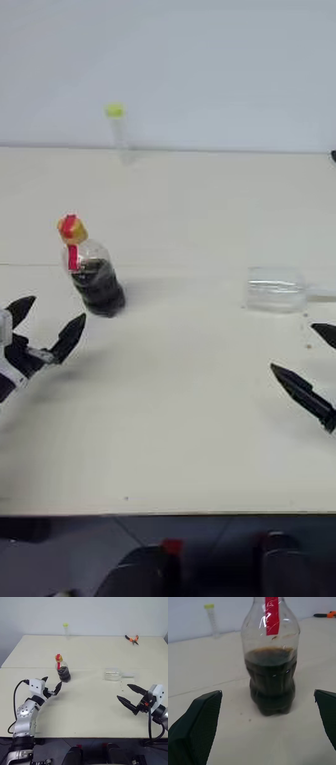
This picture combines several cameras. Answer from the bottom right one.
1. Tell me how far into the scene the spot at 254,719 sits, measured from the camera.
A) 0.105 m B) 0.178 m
B) 0.178 m
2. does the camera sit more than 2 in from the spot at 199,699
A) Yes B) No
A) Yes
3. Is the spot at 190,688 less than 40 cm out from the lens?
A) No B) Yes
B) Yes
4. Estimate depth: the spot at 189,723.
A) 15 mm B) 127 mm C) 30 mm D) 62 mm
D) 62 mm
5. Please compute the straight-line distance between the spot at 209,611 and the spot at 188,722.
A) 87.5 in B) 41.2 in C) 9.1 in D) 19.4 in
D) 19.4 in
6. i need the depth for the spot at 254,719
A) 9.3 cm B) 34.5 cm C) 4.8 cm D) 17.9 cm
D) 17.9 cm
